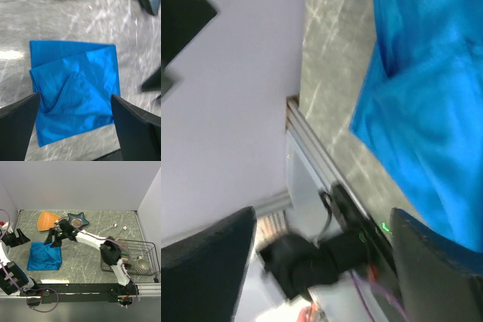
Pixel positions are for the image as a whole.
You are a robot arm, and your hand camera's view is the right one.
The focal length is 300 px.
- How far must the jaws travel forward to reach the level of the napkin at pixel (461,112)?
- 4.0 inches
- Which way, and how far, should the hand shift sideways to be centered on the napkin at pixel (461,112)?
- 4.1 inches to the right
